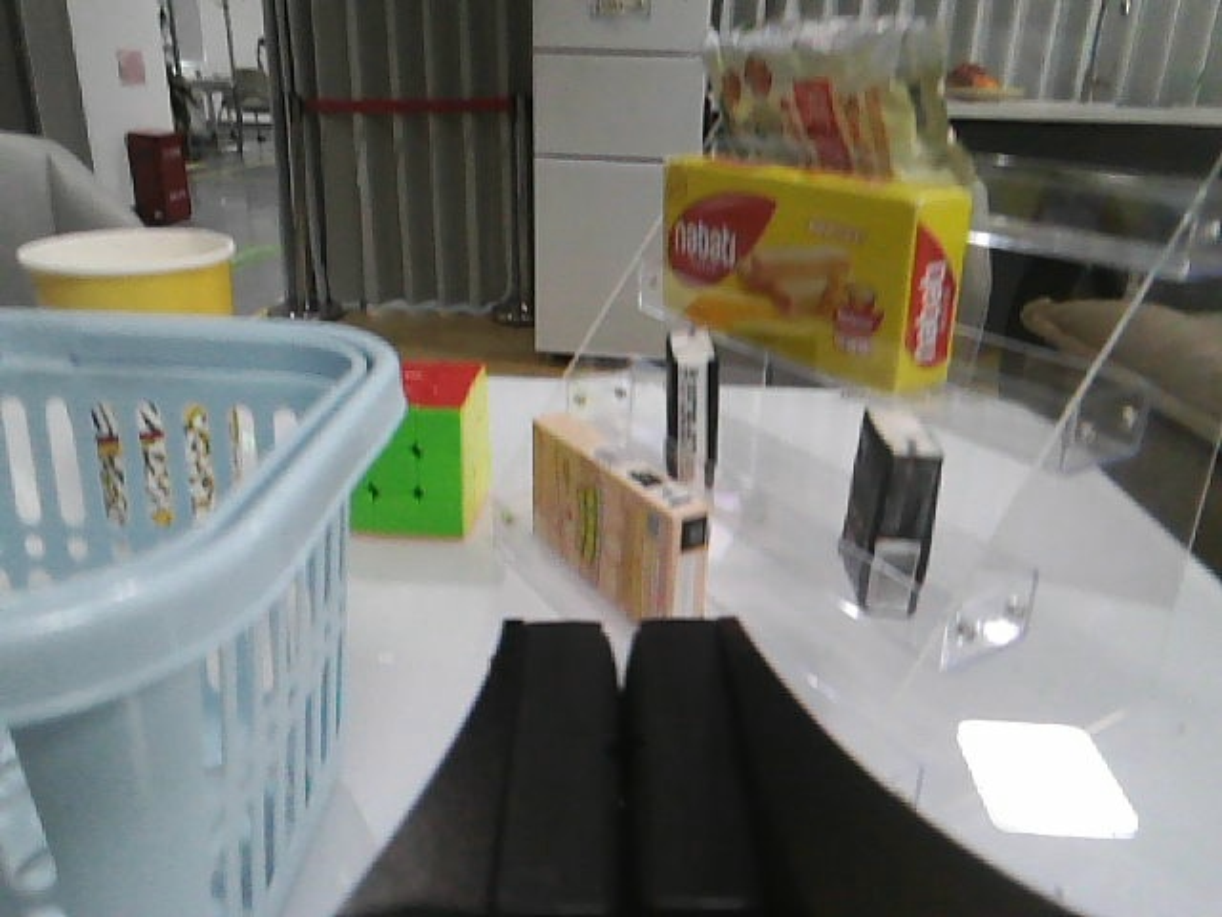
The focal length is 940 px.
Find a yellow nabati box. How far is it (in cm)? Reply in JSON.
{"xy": [825, 268], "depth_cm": 46.6}
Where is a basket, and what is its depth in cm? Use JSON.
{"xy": [184, 457], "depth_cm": 39.6}
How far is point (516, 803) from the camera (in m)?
0.08
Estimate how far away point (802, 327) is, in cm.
49.0
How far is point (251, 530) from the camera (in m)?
0.23
